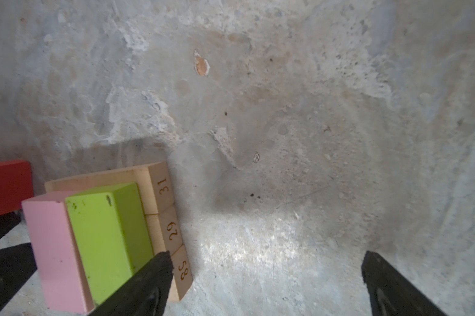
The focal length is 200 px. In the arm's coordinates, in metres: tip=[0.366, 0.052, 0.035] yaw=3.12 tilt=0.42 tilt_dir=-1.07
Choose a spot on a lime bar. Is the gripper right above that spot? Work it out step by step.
Lime bar: at (107, 235)
Spot straight below the gripper: (271, 240)
Offset right in the image ≈ -0.075 m
Offset up in the image ≈ 0.010 m
Image right, in the arm's axes = (cos(yaw), sin(yaw)) = (cos(3.12), sin(3.12)) = (-1.000, 0.022)
Image up, in the arm's axes = (-sin(yaw), cos(yaw)) = (-0.022, -1.000)
Move = offset right × image right + offset up × image up = -0.075 × (-1.000, 0.022) + 0.010 × (-0.022, -1.000) = (0.075, -0.012) m
Goal = tip + move = (0.366, 0.052) + (0.075, -0.012) = (0.441, 0.040) m
Distance to move = √(0.075² + (-0.012)²) = 0.076 m
Lined up (within 0.02 m)? 0.076 ≥ 0.02, so no
